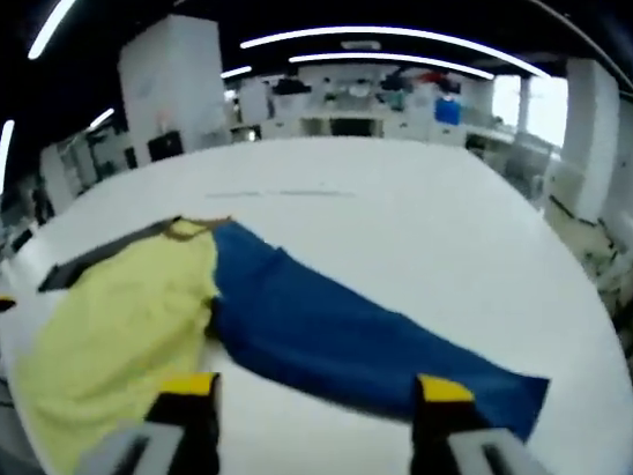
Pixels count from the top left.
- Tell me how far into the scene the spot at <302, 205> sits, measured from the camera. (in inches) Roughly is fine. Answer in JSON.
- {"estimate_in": 16}
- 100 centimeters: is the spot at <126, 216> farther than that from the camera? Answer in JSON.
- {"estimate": false}
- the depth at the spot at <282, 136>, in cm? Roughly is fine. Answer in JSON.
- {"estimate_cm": 222}
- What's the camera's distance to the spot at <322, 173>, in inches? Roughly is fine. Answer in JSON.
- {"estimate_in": 21}
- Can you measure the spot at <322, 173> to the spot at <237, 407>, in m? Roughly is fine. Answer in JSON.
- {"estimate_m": 0.48}
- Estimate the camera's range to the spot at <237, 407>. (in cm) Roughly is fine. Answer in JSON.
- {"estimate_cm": 13}
